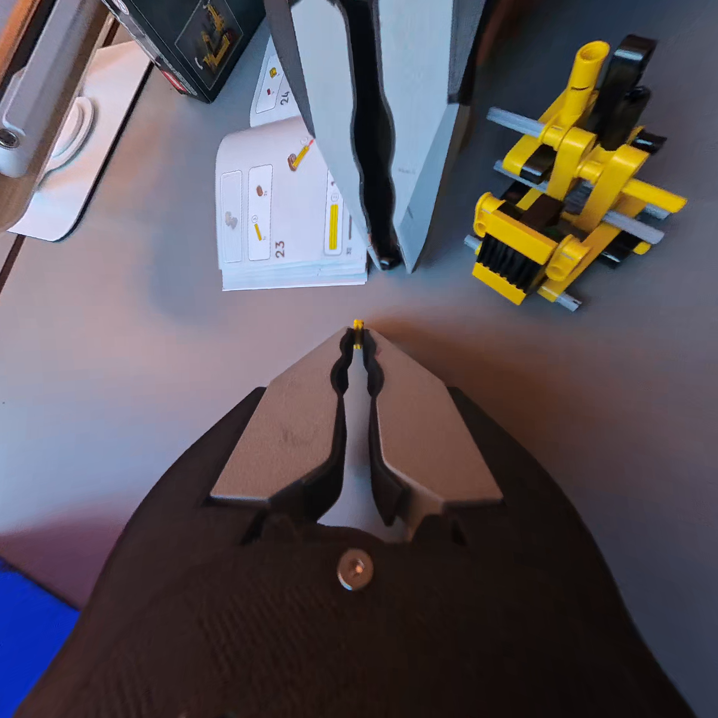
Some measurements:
3D dist the surface at (165, 103) to the surface at (152, 27)	85 mm
estimated depth of the surface at (430, 7)	88 mm
the dark set box @ (194, 39) to the open instruction booklet @ (279, 217) dist	174 mm
nearer item, the dark set box @ (194, 39) vs the surface at (165, 103)	the dark set box @ (194, 39)
the surface at (152, 27) or the open instruction booklet @ (279, 217) nearer camera	the open instruction booklet @ (279, 217)
